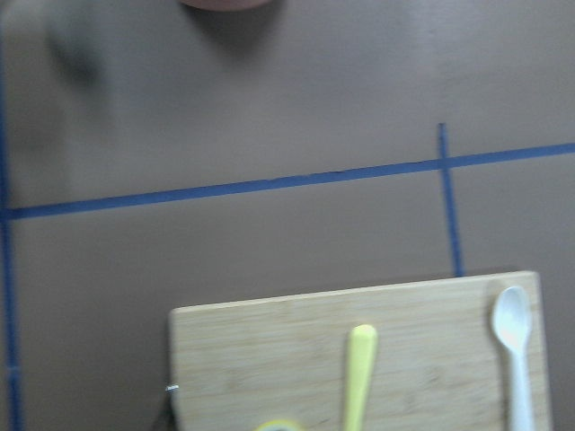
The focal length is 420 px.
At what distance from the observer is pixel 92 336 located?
36.4cm

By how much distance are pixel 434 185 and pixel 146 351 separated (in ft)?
0.99

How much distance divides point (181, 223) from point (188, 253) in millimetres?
28

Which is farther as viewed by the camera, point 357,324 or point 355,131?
point 355,131

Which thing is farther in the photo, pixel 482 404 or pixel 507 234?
pixel 507 234

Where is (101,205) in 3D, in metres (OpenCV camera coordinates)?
(-0.166, -0.011, 0.372)

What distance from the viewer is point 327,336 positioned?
1.192ft

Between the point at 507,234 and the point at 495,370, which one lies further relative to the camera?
the point at 507,234

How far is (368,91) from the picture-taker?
397mm

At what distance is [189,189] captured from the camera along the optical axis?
379 millimetres

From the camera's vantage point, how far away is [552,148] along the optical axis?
1.339 feet

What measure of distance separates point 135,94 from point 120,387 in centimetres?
26.0

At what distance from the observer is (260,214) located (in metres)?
0.38

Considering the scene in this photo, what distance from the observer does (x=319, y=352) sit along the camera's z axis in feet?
1.19

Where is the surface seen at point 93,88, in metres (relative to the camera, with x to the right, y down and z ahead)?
(-0.176, -0.117, 0.378)

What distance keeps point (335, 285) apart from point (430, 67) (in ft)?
0.75

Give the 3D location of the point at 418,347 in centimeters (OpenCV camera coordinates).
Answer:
(11.5, 11.5, 36.9)

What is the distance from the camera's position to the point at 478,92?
0.41 metres

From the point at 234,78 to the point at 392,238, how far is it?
0.21m

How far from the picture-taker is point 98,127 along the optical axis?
0.38 meters

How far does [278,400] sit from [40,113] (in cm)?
32.8
